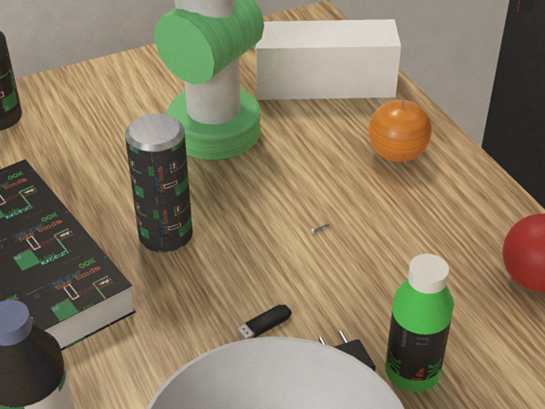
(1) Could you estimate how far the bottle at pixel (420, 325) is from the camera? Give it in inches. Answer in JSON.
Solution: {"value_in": 28.5}
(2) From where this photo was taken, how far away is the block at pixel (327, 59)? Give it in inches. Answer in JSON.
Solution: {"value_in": 41.4}
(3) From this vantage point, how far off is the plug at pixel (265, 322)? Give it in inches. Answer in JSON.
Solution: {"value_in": 32.5}
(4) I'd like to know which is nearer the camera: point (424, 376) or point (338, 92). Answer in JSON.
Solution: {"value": "point (424, 376)"}
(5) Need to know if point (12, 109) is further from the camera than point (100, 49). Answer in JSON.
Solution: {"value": false}
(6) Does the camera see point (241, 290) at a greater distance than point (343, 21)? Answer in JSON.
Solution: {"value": false}
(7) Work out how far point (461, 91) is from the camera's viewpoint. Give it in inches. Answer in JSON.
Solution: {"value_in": 97.2}
